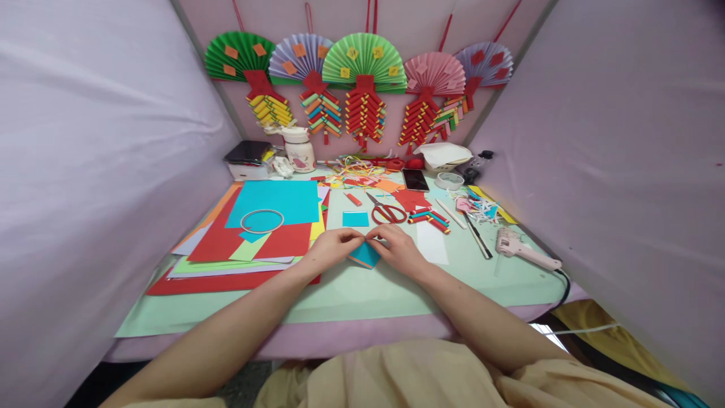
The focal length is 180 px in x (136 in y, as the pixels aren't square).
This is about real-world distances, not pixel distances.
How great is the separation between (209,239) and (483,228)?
0.631 m

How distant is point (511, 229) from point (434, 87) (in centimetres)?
52.9

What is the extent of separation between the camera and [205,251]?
13.67 inches

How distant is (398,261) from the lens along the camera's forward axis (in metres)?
0.298

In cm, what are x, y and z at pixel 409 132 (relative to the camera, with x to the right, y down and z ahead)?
(14.0, -31.0, 59.6)

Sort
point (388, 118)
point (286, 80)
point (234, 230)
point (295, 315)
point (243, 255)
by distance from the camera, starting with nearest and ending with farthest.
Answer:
point (295, 315), point (243, 255), point (234, 230), point (286, 80), point (388, 118)

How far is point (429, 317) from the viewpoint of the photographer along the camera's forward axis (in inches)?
11.70

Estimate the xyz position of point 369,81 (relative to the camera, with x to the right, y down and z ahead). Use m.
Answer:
(0.006, -0.389, 0.437)

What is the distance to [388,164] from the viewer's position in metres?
0.652

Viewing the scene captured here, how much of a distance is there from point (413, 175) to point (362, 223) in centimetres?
42.9

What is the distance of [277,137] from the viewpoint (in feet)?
1.951

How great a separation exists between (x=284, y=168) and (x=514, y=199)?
2.233 ft

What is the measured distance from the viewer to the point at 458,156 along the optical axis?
0.619m

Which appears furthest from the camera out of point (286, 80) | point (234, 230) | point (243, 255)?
point (286, 80)

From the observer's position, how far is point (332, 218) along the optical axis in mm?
446

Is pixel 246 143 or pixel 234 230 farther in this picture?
pixel 246 143

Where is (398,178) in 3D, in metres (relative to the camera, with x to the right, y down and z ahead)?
(0.109, -0.113, 0.621)

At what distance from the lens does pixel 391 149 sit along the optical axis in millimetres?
653

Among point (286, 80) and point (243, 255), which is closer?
point (243, 255)

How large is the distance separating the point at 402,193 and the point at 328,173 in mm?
266

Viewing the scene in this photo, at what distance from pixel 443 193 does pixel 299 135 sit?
48.8cm

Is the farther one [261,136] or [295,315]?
[261,136]

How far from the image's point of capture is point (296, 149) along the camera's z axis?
0.545 meters
